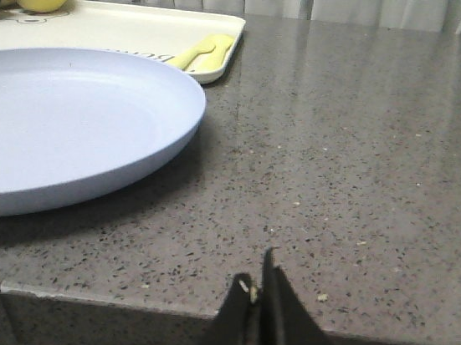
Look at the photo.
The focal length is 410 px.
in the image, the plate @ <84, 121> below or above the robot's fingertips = Above
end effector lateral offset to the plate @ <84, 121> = Left: 13 cm
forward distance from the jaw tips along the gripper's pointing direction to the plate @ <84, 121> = 21 cm
